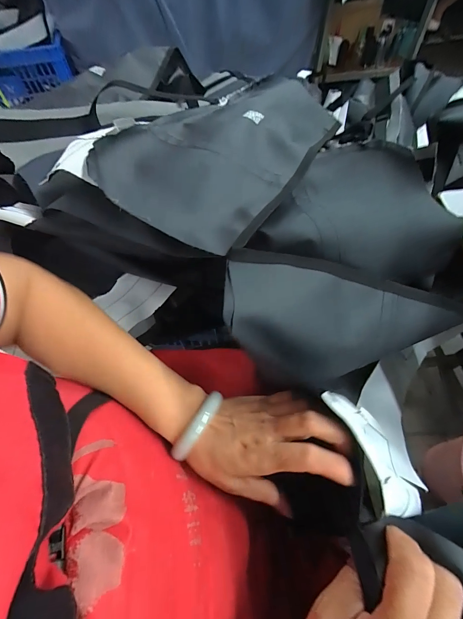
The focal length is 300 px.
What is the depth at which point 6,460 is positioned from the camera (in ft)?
0.494

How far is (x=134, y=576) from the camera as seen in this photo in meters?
0.187

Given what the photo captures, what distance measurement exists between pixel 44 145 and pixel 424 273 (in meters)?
0.604

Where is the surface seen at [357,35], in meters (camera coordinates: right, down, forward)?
(0.690, -1.502, 1.637)

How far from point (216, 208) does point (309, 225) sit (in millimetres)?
117

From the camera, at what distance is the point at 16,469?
5.94 inches

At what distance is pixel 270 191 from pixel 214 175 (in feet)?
0.231

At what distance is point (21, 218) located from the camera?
36.0 centimetres

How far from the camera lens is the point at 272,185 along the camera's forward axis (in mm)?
372

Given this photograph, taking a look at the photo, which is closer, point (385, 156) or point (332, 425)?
point (332, 425)

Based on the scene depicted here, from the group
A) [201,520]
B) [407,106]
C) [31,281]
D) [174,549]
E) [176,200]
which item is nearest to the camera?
[174,549]

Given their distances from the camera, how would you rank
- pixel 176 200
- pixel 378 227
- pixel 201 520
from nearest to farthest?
pixel 201 520, pixel 176 200, pixel 378 227

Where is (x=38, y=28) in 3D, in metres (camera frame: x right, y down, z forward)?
(-0.813, -1.182, 1.276)

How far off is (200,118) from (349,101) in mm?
593

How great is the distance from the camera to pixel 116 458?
9.02 inches

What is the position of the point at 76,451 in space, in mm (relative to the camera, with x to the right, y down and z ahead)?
(-117, 107, 224)

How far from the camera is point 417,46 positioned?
159.8 cm

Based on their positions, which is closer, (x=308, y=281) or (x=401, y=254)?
(x=308, y=281)

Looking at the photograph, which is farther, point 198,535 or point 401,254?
point 401,254

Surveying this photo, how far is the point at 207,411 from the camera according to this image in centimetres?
26.8

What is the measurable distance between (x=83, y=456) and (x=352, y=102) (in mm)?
1018

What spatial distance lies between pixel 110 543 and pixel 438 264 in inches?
17.55

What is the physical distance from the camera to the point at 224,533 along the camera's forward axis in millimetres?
257
